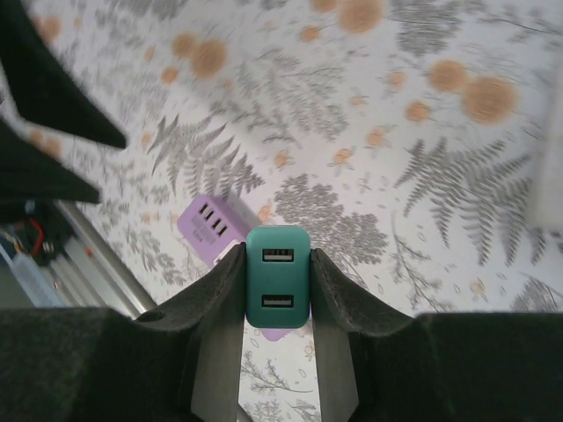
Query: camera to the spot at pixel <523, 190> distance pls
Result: 280 mm
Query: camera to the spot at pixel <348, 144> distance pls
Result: 333 mm
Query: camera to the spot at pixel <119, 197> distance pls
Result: 429 mm
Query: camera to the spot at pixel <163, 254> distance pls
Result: 399 mm
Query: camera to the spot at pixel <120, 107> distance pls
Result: 439 mm
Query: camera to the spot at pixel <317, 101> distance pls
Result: 347 mm
